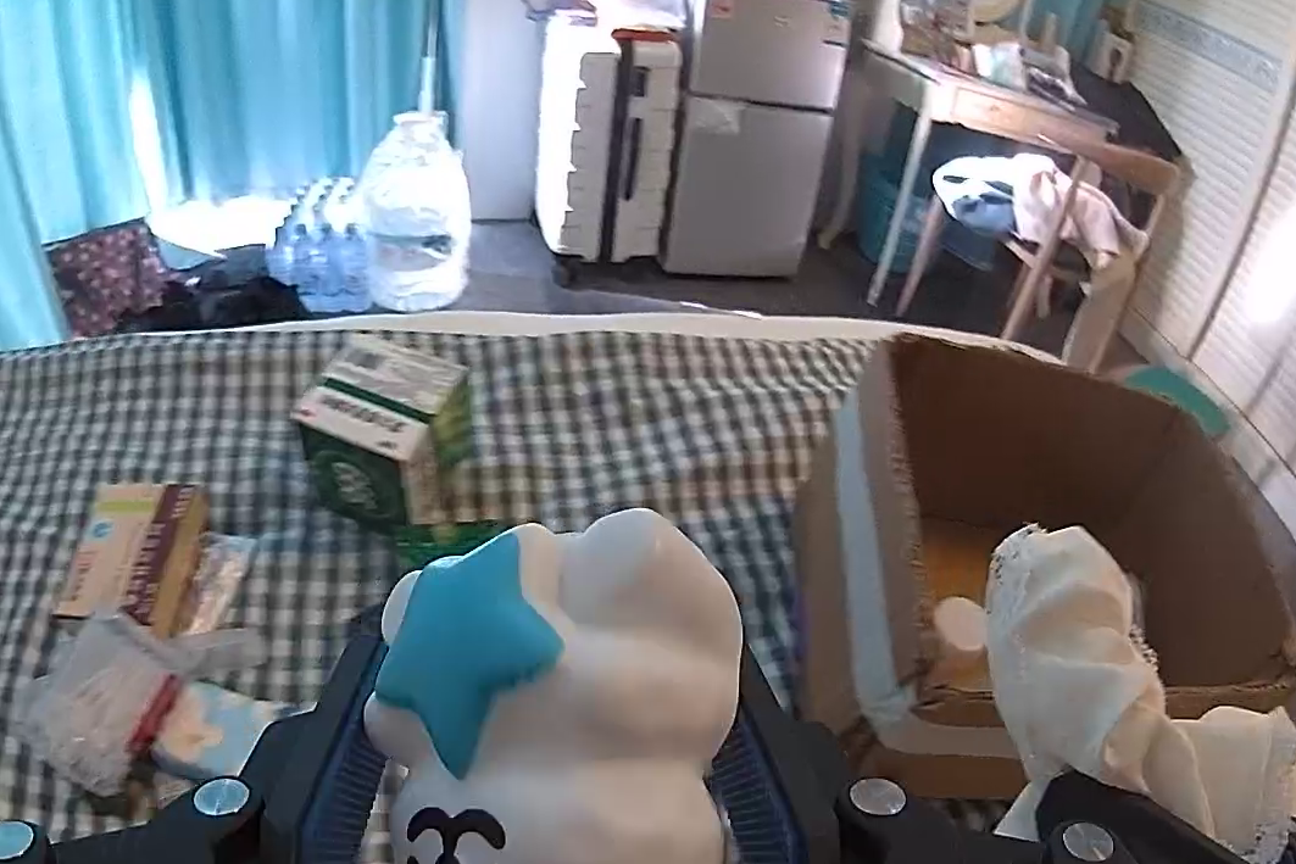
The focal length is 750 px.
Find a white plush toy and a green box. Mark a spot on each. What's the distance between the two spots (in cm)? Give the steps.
White plush toy: at (558, 676), depth ≈ 7.7 cm
Green box: at (389, 418), depth ≈ 41.5 cm
Difference in the image plane ≈ 10.1 cm
Depth difference = 41.5 − 7.7 = 33.8 cm
Total distance = √(difference in the image plane² + depth difference²) = √(10.1² + 33.8²) = 35.3 cm
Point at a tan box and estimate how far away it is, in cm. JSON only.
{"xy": [957, 446], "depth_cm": 44.5}
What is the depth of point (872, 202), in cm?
199.3
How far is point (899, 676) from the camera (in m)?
0.272
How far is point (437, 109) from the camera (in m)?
1.951
